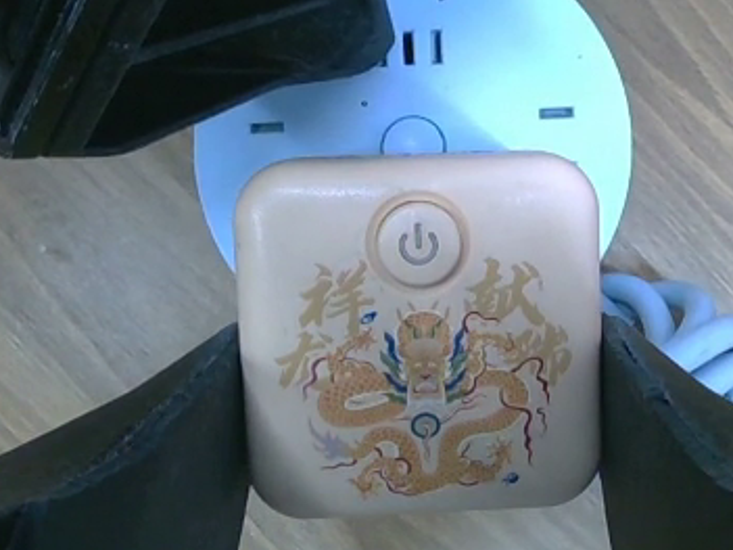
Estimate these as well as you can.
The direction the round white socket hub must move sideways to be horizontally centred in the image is left.
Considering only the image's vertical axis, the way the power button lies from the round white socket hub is down.
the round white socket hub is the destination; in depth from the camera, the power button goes farther
